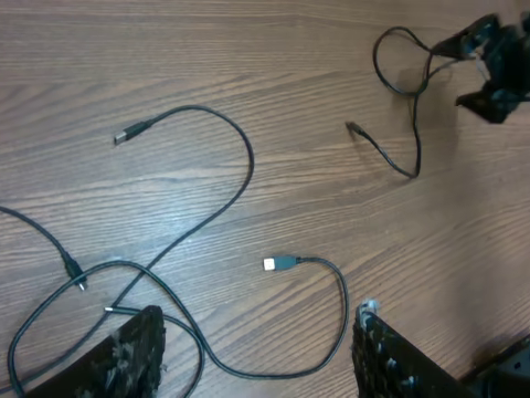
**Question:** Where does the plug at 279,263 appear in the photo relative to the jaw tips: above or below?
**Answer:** above

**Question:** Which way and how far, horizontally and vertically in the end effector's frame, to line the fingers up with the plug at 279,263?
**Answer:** right: 0.018 m / down: 0.188 m

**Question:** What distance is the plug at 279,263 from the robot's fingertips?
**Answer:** 0.342 m

